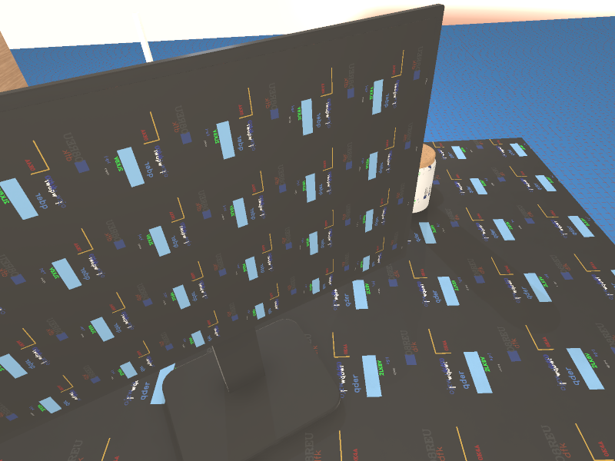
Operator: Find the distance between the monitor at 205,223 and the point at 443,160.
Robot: 79.7cm.
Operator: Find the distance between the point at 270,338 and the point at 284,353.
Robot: 3.6cm.
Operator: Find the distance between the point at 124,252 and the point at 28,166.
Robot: 10.0cm.
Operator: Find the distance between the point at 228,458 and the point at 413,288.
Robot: 39.3cm.
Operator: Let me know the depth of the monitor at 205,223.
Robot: 36.6cm.
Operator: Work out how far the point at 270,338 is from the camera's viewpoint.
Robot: 62.7cm.
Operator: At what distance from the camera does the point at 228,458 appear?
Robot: 49.8cm.
